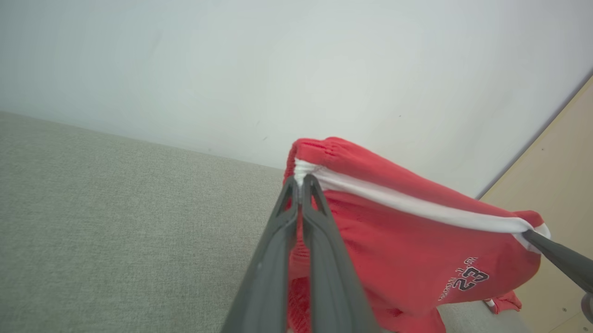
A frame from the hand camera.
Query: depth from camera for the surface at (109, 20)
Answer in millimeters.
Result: 373
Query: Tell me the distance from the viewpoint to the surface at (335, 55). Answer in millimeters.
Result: 541
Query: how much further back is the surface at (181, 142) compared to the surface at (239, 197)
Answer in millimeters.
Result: 202
